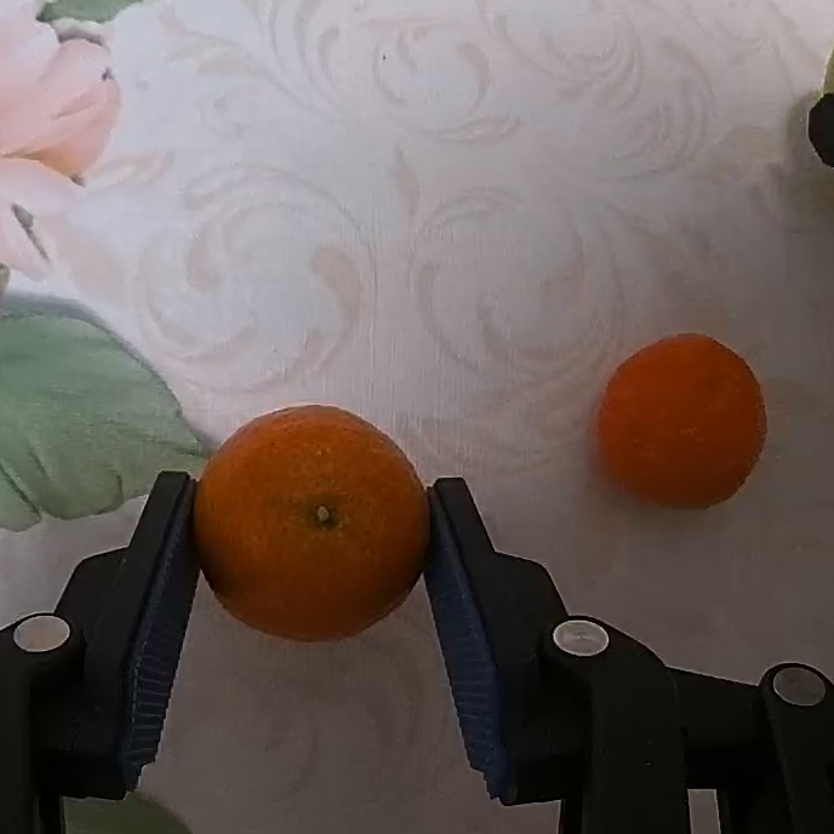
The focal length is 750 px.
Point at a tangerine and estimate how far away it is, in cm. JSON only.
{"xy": [308, 518], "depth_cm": 9.9}
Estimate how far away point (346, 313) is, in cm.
15.7
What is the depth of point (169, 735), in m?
0.127
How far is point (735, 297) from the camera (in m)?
0.167
